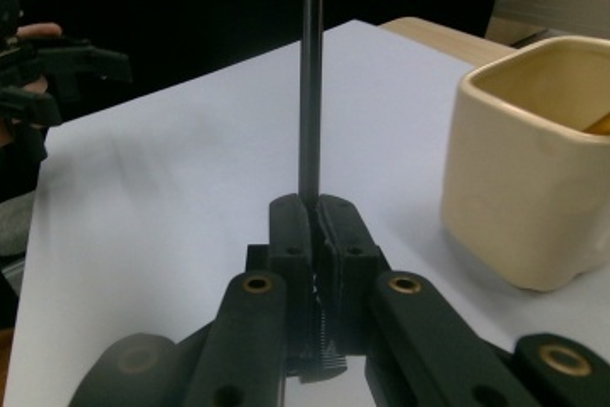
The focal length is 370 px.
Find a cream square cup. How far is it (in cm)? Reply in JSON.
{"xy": [539, 199], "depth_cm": 16.7}
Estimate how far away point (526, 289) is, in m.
0.215
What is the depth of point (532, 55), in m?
0.199
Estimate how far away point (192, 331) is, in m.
0.240
